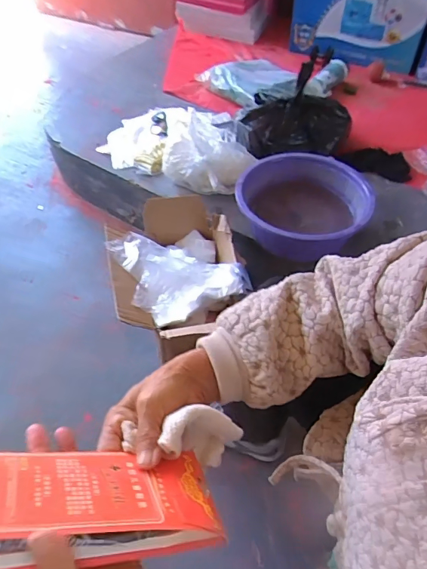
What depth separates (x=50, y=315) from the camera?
3.422 ft

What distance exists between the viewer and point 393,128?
1456mm

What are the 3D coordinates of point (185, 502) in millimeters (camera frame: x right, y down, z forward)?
(-21, 160, 307)

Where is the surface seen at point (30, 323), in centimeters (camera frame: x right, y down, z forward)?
(-44.5, 9.4, 101.9)

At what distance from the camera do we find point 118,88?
1.418m

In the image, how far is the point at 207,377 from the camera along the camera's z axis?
0.414m

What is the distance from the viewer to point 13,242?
119.9 cm

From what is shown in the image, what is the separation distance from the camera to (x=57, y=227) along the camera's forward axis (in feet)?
4.082

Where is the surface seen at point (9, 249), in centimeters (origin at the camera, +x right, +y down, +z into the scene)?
(-57.6, -9.9, 118.3)

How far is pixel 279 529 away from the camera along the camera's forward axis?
0.753 m

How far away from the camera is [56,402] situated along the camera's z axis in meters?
0.880

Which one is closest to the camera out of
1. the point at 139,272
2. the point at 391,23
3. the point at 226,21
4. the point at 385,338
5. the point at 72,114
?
the point at 385,338

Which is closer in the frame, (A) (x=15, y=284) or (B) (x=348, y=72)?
(A) (x=15, y=284)

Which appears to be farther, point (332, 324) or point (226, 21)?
point (226, 21)

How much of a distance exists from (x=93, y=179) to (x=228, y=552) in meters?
0.968

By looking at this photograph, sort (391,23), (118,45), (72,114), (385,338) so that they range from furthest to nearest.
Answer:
(118,45)
(391,23)
(72,114)
(385,338)

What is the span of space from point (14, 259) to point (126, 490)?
1.011 meters

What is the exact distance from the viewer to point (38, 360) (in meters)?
0.956

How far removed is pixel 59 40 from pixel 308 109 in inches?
67.09

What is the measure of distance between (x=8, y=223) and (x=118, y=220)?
324 millimetres

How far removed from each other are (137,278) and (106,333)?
0.237 m

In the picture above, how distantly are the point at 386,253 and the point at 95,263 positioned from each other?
0.924 m

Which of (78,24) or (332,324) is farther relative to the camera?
(78,24)
